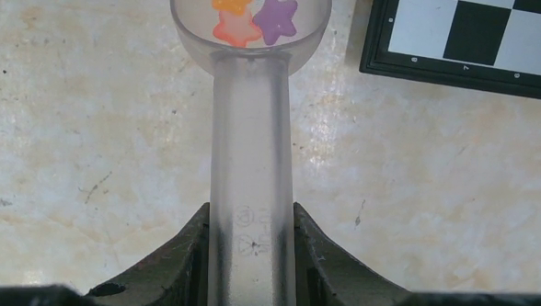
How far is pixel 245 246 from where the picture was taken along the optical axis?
108 mm

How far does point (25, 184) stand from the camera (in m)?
0.28

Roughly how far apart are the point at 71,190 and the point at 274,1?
225 millimetres

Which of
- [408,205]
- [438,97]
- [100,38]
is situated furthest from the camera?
[408,205]

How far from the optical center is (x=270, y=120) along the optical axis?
0.12 meters

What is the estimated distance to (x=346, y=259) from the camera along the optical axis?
93 millimetres

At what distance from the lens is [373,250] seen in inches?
12.55

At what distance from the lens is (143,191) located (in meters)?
0.29

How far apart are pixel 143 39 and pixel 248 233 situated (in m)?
0.19

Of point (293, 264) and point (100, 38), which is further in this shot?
point (100, 38)

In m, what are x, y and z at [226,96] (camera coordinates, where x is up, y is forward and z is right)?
(0.018, 0.124, -0.014)

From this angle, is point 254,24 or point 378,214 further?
point 378,214

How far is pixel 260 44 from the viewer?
12.7 centimetres

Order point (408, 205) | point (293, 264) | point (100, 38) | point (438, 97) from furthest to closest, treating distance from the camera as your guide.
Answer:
point (408, 205) > point (438, 97) > point (100, 38) > point (293, 264)

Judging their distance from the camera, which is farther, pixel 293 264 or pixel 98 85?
pixel 98 85

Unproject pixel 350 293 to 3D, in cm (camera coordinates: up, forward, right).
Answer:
(-2.5, 7.1, 1.4)

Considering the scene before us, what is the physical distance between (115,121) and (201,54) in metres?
0.16

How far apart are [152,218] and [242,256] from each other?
20.6 centimetres

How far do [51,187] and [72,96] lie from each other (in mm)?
70

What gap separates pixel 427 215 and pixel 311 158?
4.17 inches

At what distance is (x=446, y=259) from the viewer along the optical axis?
12.87 inches

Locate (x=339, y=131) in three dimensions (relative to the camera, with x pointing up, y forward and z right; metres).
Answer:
(0.015, 0.285, 0.049)

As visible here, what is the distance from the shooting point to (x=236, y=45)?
127 millimetres
